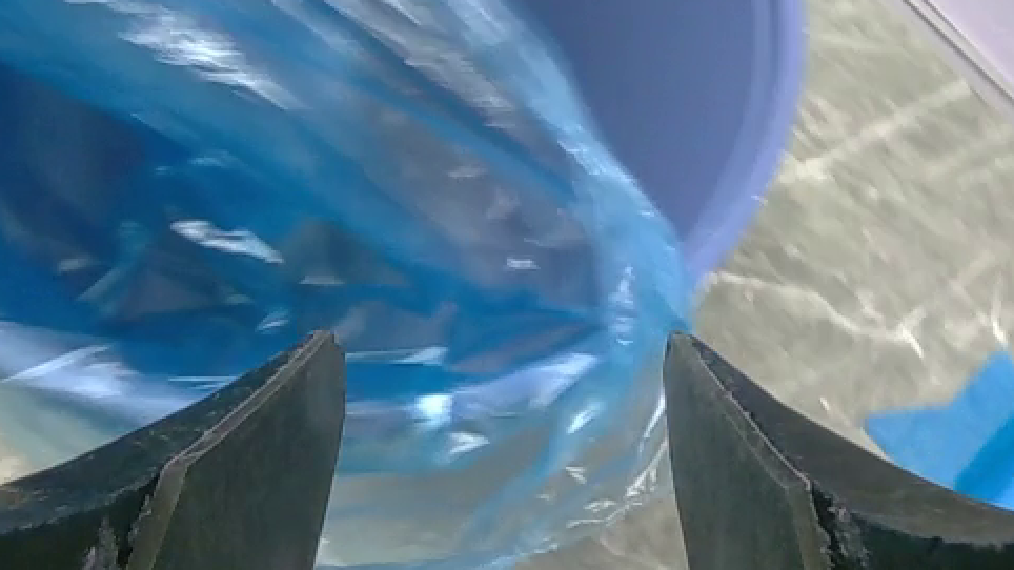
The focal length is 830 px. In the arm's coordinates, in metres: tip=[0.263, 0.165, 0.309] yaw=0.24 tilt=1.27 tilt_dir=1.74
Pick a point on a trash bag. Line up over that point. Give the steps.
Trash bag: at (125, 165)
Spot straight below the gripper: (486, 371)
Error right in the image: about -0.103 m
Error up in the image: about 0.083 m
Image right, in the arm's axes = (cos(yaw), sin(yaw)) = (cos(0.24), sin(0.24)) = (0.971, 0.238)
Image up, in the arm's axes = (-sin(yaw), cos(yaw)) = (-0.238, 0.971)
Move = error right * image right + error up * image up = -0.103 * (0.971, 0.238) + 0.083 * (-0.238, 0.971) = (-0.120, 0.056) m
New position = tip + move = (0.263, 0.165) + (-0.120, 0.056) = (0.143, 0.221) m
Length of the move = sqrt((-0.120)^2 + 0.056^2) = 0.132 m
Lined up before moving (within 0.02 m)? 0.132 >= 0.02, so no
